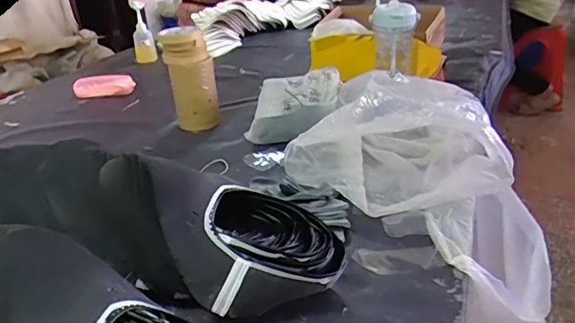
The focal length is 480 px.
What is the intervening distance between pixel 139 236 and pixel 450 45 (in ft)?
3.87

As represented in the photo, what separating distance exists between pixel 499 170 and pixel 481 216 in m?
0.15

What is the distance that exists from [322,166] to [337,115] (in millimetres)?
95

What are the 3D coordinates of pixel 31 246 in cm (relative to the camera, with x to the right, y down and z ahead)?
(-21.7, 7.2, 40.5)

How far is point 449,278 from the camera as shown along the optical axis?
564mm

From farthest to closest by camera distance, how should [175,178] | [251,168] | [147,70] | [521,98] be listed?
[521,98]
[147,70]
[251,168]
[175,178]

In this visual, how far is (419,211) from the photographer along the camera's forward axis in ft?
2.23

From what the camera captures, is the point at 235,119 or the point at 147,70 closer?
the point at 235,119

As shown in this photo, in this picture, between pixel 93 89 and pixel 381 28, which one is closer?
pixel 381 28

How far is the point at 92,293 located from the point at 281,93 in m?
0.64

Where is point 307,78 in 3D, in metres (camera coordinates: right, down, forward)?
(0.043, -0.177, 1.021)

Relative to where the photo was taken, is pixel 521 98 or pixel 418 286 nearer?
pixel 418 286

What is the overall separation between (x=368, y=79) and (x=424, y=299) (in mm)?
455

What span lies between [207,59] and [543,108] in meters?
2.27

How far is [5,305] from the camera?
14.53 inches

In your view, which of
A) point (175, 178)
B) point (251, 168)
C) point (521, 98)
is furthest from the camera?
point (521, 98)

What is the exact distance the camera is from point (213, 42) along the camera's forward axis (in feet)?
4.94

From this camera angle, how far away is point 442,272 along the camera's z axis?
1.872 feet

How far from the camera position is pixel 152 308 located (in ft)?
1.40

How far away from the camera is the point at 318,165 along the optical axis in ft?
2.53

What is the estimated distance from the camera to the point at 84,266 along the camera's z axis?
41.7cm

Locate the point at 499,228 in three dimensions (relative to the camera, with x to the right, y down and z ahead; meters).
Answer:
(0.354, 0.111, 0.798)

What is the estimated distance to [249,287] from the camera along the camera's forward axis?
0.49 m
